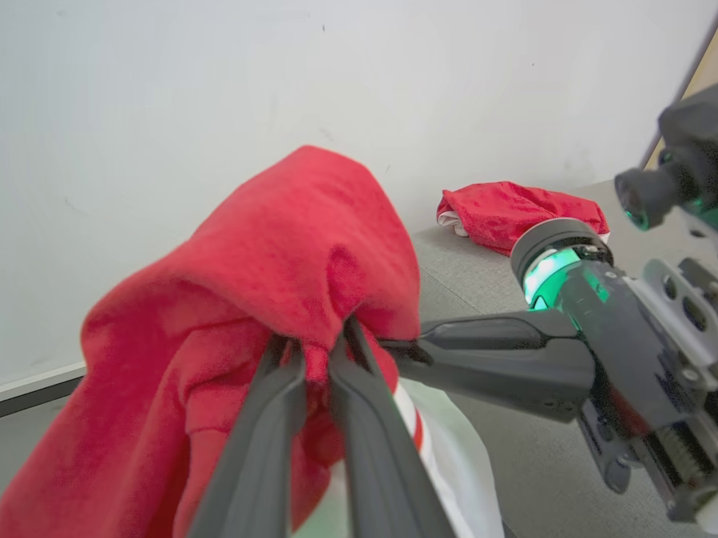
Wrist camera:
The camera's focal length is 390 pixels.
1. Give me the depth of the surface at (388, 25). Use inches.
About 27.0 inches
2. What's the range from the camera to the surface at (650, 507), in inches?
About 15.4 inches
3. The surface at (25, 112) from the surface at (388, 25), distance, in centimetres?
About 57.4 centimetres
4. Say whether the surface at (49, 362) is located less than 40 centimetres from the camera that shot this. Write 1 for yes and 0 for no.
0
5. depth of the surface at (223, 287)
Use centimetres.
About 9.0 centimetres
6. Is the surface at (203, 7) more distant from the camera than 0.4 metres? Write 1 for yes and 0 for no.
1
